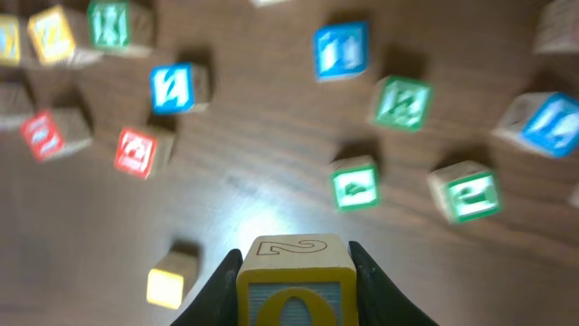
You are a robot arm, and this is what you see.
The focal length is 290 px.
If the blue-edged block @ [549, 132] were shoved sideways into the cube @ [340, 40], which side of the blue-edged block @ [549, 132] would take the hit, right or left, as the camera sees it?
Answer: left
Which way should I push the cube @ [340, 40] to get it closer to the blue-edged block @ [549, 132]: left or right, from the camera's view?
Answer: right
